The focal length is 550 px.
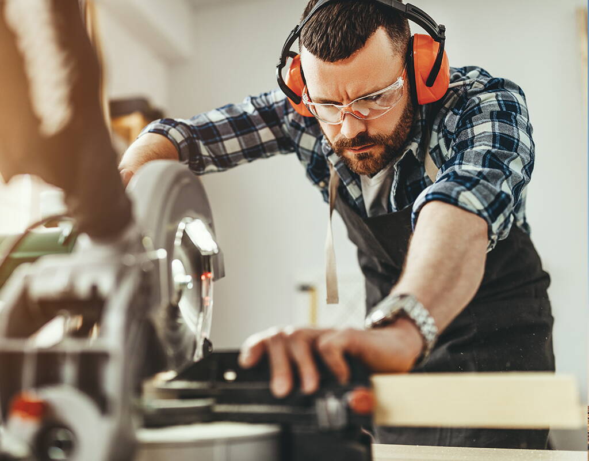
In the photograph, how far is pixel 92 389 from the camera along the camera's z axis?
11.4 inches

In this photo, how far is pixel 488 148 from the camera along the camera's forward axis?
1.54ft

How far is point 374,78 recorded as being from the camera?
0.43m

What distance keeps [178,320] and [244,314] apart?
93 millimetres

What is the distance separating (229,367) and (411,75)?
0.94 ft

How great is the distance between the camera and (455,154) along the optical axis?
48 centimetres

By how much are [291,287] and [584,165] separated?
0.31 m

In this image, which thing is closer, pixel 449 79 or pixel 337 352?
pixel 337 352

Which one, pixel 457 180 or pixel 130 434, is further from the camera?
pixel 457 180

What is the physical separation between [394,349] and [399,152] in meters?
0.22

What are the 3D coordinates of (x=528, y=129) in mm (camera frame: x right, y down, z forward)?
(212, -92, 502)

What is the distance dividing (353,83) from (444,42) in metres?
0.10

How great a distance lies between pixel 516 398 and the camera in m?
0.27

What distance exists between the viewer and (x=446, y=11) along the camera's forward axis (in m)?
0.50

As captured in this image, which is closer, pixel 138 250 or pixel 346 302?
pixel 138 250

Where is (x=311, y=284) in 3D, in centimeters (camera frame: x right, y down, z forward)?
(2, 5, 50)

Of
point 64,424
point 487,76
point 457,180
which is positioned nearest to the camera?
point 64,424

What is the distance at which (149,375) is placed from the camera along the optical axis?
31 cm

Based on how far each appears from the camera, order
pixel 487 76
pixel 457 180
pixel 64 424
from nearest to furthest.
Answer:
pixel 64 424
pixel 457 180
pixel 487 76

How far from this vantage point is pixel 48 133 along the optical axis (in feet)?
1.08

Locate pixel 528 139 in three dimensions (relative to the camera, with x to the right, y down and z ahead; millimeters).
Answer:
(212, -82, 500)

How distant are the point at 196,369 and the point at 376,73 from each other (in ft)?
0.86

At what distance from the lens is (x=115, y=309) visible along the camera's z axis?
0.29 metres
